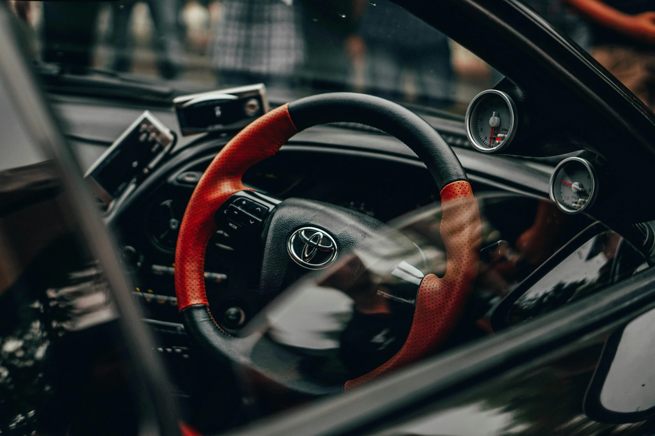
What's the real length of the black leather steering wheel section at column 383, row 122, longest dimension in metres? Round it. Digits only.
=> 0.21
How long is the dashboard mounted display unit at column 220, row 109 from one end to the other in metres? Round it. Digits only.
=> 0.15
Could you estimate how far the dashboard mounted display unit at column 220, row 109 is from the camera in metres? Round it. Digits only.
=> 1.14
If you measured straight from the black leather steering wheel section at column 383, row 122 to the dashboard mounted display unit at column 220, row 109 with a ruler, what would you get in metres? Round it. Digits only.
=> 0.41
